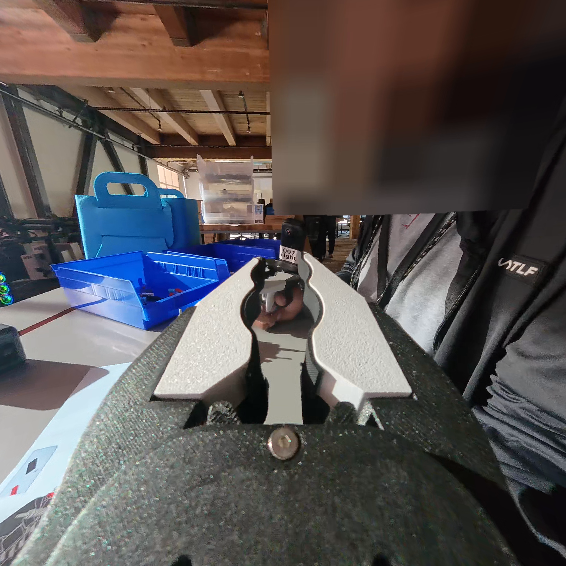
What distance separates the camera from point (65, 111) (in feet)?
15.060

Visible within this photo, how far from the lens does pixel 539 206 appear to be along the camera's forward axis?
188 millimetres

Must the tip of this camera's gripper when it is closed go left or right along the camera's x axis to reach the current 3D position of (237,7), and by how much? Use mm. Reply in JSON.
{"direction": "left", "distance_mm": 430}

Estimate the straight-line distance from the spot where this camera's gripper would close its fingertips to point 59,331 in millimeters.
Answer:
523

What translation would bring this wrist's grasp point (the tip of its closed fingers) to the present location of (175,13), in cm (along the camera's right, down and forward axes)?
(-119.9, -298.2, 248.9)

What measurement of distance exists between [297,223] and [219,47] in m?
4.208

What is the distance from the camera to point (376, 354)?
0.243 ft

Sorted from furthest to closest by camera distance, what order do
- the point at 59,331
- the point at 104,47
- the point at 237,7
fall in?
the point at 104,47 → the point at 237,7 → the point at 59,331

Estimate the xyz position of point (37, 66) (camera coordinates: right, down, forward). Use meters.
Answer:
(-3.270, -2.881, 3.164)

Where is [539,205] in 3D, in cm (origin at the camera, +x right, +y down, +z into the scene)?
(20.4, -6.2, 18.8)

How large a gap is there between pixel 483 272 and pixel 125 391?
0.278m

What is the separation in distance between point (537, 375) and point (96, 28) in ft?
16.833

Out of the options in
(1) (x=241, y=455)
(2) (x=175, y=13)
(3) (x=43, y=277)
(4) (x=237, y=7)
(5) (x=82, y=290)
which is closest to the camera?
(1) (x=241, y=455)

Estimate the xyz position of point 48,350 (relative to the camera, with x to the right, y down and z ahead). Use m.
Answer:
(-0.375, 0.109, 0.380)

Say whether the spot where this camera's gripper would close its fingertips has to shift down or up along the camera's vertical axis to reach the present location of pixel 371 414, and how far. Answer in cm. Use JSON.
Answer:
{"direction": "down", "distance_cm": 5.0}

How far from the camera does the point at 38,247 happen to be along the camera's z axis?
11.136 ft

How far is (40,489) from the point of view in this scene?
0.188 m

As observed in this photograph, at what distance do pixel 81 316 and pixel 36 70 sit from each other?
487.1cm

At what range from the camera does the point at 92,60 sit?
10.385ft

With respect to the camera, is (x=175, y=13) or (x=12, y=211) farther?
(x=12, y=211)

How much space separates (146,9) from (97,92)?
2.501m

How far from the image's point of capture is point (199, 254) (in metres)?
0.832

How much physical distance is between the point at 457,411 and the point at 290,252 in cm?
40.0

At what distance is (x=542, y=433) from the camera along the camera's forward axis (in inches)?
6.97

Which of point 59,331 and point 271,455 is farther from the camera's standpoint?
point 59,331

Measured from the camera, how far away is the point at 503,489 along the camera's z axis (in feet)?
0.154

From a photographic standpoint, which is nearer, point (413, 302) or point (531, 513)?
point (531, 513)
